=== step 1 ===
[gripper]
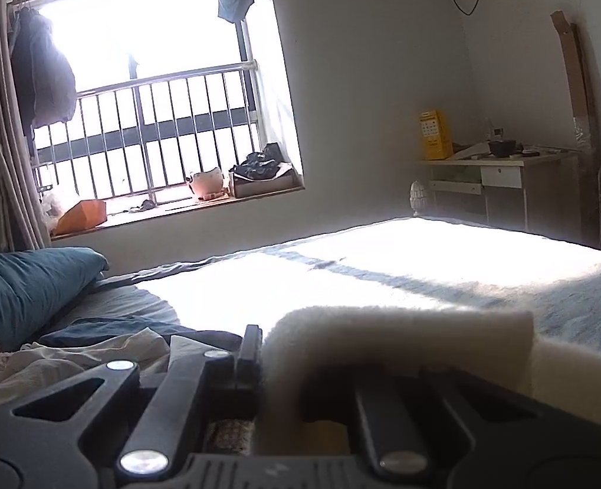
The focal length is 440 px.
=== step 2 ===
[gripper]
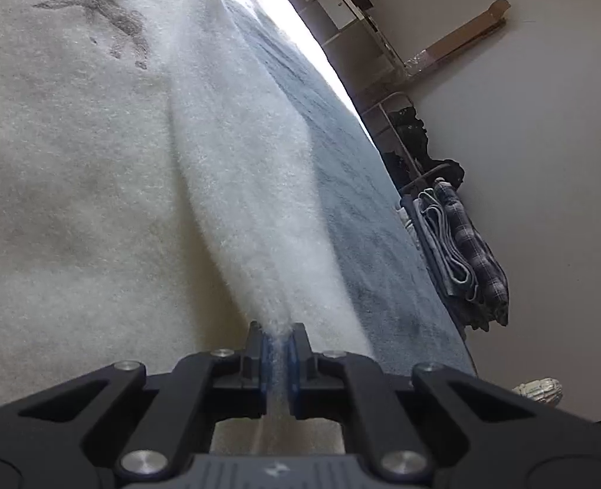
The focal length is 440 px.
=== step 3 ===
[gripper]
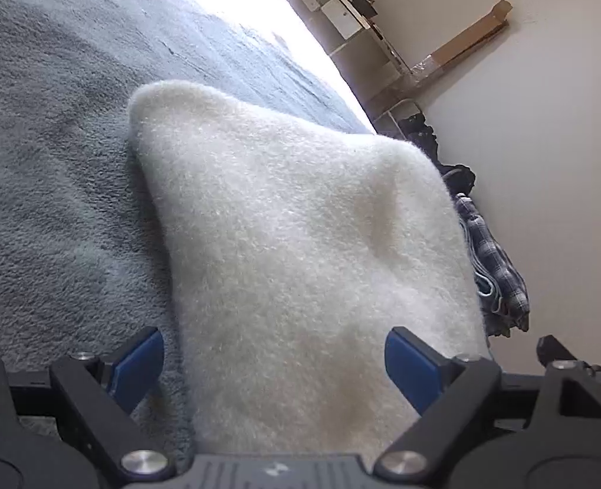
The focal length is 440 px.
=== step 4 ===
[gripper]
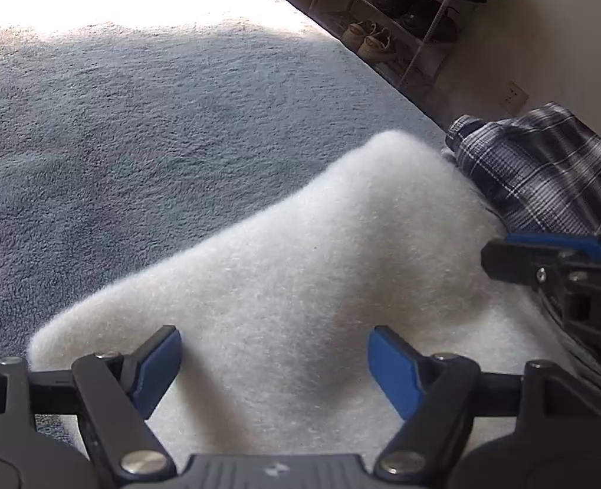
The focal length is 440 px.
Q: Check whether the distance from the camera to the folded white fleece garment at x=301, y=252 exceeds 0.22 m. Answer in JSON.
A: {"answer": false}
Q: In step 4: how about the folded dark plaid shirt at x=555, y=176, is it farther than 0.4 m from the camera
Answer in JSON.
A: {"answer": false}
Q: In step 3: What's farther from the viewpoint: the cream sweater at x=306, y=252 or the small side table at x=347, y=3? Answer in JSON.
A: {"answer": "small side table"}
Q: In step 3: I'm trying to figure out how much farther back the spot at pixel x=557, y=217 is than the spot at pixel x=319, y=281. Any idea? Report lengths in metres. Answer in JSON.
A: {"answer_m": 1.46}
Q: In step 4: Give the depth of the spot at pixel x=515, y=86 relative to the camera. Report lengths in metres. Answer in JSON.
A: {"answer_m": 1.17}
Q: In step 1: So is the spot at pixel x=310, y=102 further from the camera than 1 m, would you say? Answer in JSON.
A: {"answer": true}
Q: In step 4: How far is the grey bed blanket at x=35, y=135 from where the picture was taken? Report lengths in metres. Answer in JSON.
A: {"answer_m": 0.24}
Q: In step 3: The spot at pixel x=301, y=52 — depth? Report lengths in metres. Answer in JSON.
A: {"answer_m": 0.85}
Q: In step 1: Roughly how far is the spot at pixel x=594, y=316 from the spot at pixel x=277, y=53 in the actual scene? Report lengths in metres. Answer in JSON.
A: {"answer_m": 2.17}
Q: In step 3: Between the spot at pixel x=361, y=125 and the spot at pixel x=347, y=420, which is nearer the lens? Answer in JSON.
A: {"answer": "spot at pixel x=347, y=420"}
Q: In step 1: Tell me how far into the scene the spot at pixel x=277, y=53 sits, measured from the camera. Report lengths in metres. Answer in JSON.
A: {"answer_m": 2.34}
